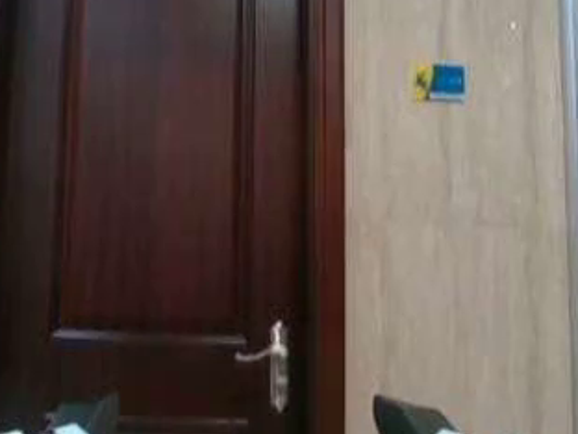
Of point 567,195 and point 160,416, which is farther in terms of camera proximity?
point 567,195

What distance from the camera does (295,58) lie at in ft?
4.711

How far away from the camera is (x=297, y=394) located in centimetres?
133.2

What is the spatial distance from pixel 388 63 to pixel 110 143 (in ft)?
2.101

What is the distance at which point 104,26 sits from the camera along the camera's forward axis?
137.5 cm

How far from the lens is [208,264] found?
1.359 meters

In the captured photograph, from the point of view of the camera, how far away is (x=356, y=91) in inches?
53.49

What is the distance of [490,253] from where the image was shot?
1372 mm

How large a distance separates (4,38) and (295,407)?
2.902 ft

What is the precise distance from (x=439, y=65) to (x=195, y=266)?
64.3cm

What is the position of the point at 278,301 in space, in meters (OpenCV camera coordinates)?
(-0.028, 0.142, 1.372)

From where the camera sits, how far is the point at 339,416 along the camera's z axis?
4.098 feet

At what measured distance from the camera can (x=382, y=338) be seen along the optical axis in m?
1.308

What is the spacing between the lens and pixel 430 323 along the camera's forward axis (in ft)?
4.365

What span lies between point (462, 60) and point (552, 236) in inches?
13.83

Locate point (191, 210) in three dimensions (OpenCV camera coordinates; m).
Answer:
(-0.226, -0.011, 1.366)

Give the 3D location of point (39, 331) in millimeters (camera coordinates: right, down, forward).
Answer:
(-549, 188, 1273)

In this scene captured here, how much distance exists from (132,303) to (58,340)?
6.78 inches

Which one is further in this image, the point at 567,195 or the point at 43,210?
the point at 567,195

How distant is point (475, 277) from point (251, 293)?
48.6cm
